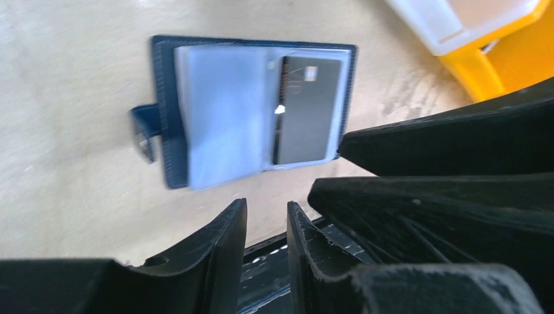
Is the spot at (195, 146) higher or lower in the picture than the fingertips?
Higher.
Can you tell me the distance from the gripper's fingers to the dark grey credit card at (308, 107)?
About 0.105 m.
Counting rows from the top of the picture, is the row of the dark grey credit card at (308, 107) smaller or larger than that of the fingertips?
Smaller.
